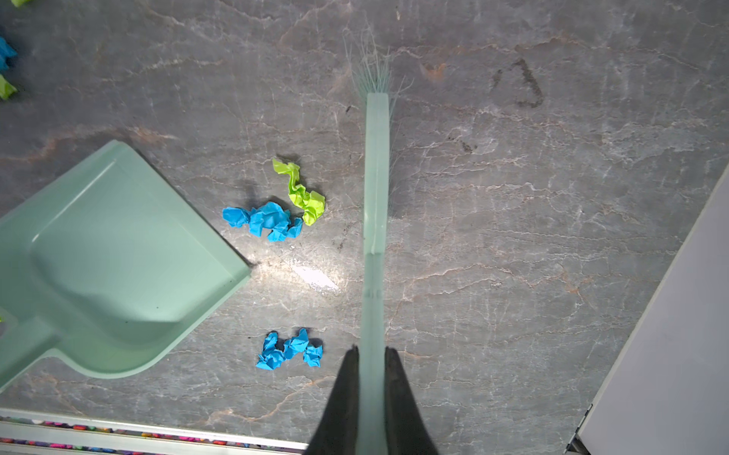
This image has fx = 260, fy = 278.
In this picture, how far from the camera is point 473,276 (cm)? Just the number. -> 26.2
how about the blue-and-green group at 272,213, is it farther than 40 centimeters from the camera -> nope
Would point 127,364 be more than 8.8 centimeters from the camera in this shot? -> yep
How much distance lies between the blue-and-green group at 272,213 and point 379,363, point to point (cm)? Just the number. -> 17.3
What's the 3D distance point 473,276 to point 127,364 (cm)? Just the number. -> 31.3
